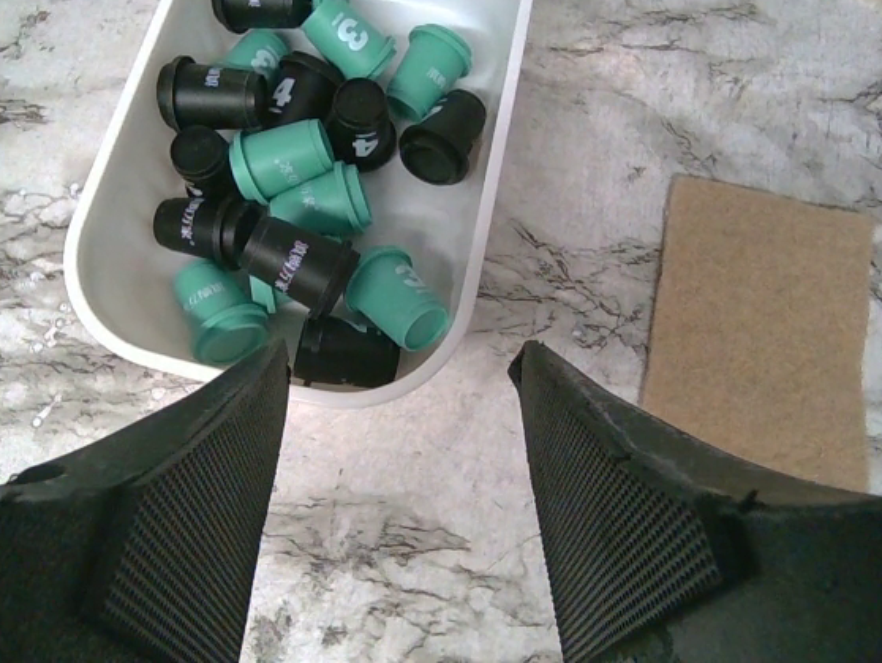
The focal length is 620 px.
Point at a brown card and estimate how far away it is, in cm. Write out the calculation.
Position in the image: (762, 303)
Endpoints: (653, 317), (863, 347)
Size in pixels = √((863 − 653)² + (347 − 317)²) = 212 px
Physical size ≈ 9.8 cm
Distance = focal length × physical size / size in pixels = 620 × 9.8 / 212 = 28.7 cm
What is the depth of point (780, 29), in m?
0.35
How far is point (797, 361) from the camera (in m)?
0.29
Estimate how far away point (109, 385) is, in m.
0.29
